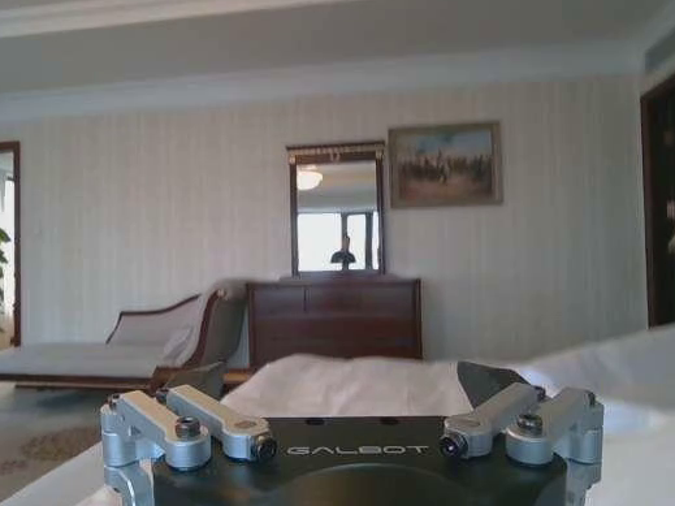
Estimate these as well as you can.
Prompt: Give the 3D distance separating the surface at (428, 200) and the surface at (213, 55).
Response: 1.83 metres

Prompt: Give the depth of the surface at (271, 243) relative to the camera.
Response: 3.85 metres

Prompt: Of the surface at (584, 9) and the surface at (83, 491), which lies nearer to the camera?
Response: The surface at (83, 491)

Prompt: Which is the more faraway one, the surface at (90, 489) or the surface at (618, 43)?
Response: The surface at (618, 43)

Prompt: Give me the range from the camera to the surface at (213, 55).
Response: 3.54 metres

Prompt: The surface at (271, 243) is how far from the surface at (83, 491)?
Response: 2.77 metres

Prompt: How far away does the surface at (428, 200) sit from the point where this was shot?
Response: 3.74 metres

